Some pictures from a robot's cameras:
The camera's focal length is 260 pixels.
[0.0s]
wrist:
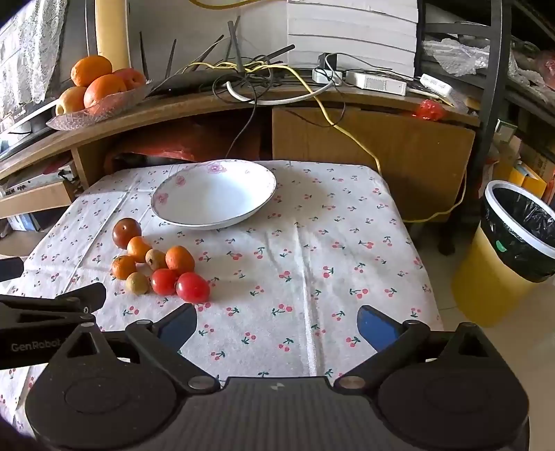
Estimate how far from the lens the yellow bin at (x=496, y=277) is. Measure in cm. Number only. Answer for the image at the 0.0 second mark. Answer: 38.3
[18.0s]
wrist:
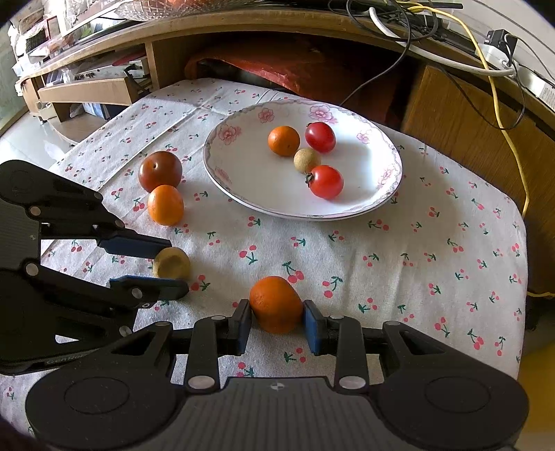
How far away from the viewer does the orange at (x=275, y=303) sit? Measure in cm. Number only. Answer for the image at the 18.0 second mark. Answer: 13.5
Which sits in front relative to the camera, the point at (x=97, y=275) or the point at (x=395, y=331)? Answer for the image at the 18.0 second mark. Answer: point at (x=395, y=331)
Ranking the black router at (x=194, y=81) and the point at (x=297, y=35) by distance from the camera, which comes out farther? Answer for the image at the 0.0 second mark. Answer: point at (x=297, y=35)
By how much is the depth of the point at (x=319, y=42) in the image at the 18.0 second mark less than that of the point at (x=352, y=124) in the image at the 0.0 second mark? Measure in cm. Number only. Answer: 8.1
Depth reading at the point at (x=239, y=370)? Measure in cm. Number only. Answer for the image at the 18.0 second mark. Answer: 14.6
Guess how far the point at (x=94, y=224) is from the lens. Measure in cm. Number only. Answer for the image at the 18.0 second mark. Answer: 13.3
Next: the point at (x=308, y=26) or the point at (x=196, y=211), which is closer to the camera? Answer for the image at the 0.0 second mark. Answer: point at (x=196, y=211)
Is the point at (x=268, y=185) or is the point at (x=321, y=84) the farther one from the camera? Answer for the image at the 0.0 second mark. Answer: point at (x=321, y=84)
